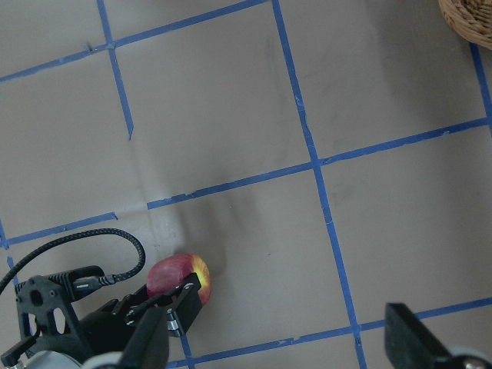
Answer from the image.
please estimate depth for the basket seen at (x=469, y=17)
15.7 inches
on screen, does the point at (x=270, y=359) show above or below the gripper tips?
Below
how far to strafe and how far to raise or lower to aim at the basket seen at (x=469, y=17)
Right by 9.3 inches, up by 8.6 inches
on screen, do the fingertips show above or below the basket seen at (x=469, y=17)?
Below
